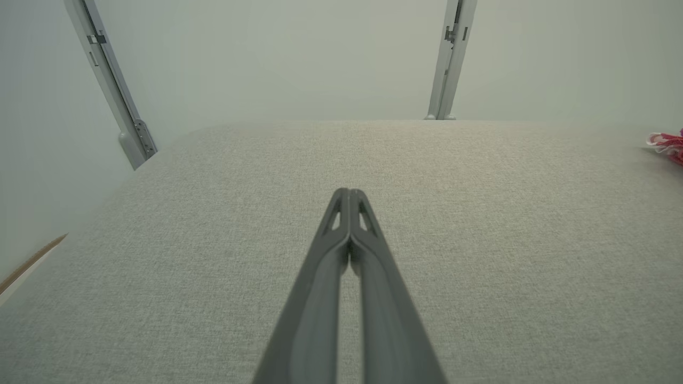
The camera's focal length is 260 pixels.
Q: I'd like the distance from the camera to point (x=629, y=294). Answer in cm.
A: 20.7cm, roughly.
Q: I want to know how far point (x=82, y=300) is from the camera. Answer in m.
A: Around 0.210m.
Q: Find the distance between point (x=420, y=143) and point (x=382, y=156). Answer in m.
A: That's roughly 0.074m.
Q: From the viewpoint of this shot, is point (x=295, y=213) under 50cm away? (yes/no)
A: yes
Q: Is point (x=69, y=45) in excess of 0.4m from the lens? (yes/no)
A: yes
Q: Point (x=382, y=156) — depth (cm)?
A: Maybe 37.0cm.
